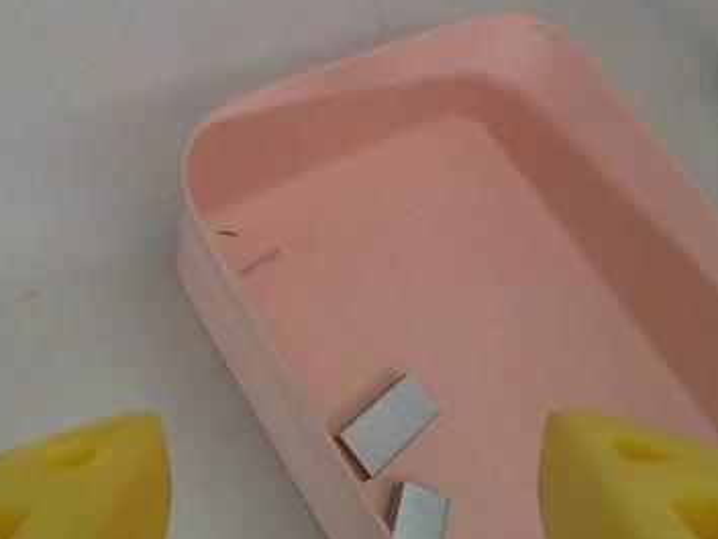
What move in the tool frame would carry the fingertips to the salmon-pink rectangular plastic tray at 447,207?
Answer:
It's 1.1 in to the right, 1.8 in down and 5.5 in forward.
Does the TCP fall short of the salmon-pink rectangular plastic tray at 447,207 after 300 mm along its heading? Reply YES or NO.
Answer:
NO
